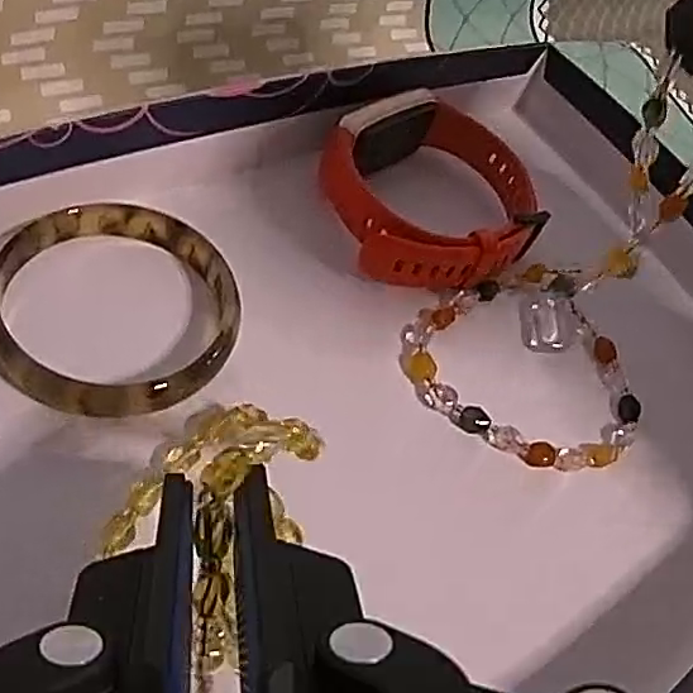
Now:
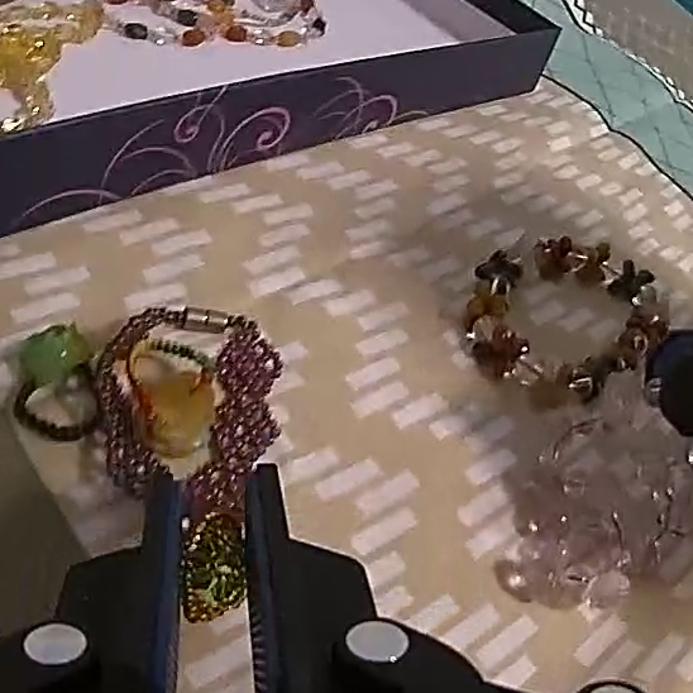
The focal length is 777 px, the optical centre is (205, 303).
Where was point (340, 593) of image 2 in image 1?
on the gripper
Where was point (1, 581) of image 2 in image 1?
out of view
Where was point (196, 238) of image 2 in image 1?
out of view
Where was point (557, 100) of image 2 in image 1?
out of view
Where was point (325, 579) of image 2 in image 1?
on the gripper
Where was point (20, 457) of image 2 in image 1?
out of view
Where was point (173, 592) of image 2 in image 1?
on the gripper
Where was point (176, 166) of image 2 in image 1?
out of view
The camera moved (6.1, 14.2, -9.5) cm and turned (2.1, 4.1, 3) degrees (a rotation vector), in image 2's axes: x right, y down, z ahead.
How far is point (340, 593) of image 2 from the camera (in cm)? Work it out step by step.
Same point in image 1: it moves with the camera, so can't triangulate
Estimated depth: about 9.0 cm
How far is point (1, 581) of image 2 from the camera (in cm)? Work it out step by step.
Same point in image 1: out of view, so can't triangulate
Estimated depth: about 13.3 cm
